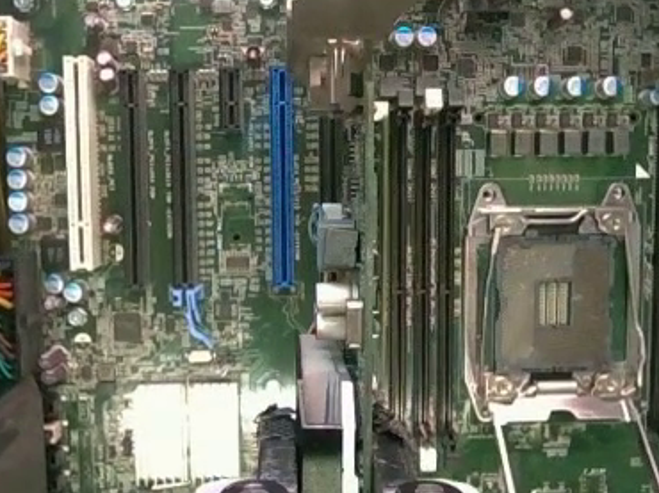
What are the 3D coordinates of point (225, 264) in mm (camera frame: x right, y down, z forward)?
(-44, 7, 295)

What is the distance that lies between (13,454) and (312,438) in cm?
16.0

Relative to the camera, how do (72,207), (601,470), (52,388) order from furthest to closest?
(601,470) > (52,388) > (72,207)

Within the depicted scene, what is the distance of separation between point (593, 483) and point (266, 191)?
0.19m

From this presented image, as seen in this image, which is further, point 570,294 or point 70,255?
point 570,294

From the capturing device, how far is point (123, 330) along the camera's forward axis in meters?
0.29

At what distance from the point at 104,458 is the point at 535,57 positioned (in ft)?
0.82

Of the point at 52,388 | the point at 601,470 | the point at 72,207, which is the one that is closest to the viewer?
the point at 72,207

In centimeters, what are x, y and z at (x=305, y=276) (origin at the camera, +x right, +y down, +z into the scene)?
(-1.0, 1.3, 29.8)

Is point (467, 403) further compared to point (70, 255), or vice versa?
point (467, 403)

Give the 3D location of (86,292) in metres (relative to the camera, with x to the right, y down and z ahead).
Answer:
(-0.102, 0.019, 0.291)

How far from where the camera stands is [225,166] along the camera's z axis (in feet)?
0.95

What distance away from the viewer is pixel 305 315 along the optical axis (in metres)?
0.30

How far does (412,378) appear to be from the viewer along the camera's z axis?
305 mm

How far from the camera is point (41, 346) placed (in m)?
0.29

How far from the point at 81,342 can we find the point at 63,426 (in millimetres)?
38

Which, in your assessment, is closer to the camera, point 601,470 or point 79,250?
point 79,250

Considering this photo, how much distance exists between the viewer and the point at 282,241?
0.29m

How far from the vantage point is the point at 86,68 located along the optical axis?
0.27 meters

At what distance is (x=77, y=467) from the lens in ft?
0.99

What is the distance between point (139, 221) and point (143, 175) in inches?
0.76

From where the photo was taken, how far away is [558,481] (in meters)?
0.32
